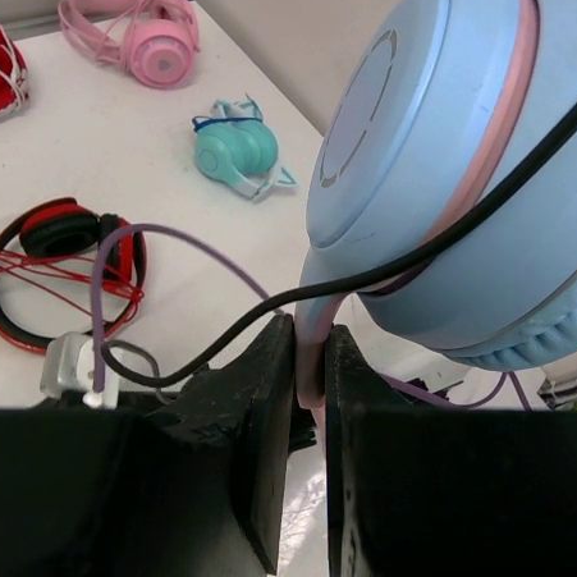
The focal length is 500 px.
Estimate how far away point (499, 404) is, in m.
0.846
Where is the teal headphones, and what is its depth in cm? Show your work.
Position in the image: (237, 147)
Endpoints: (215, 104), (257, 199)
Size in pixels = sqrt((257 - 215)^2 + (199 - 104)^2) = 104 px
Real size: about 17.0 cm
Depth = focal length * real size / size in pixels = 500 * 17.0 / 104 = 81.7 cm
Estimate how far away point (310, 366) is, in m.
0.130
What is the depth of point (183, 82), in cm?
84.8
